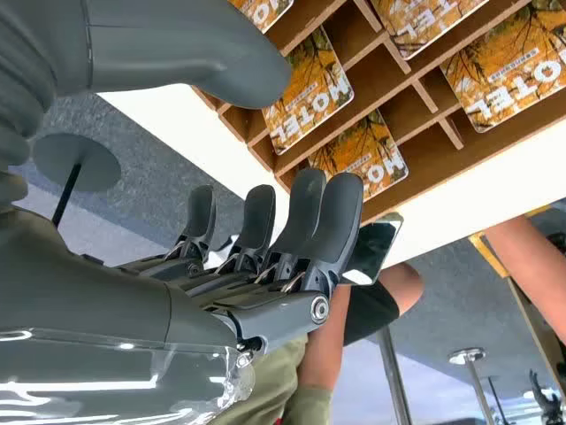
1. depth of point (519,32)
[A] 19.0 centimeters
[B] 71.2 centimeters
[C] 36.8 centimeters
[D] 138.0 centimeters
A
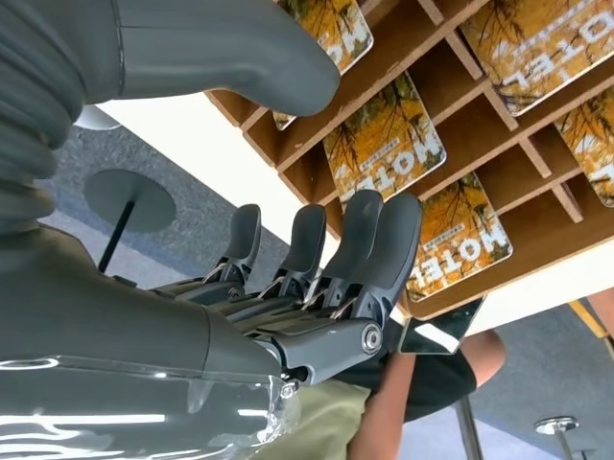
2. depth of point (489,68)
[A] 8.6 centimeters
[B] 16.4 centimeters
B
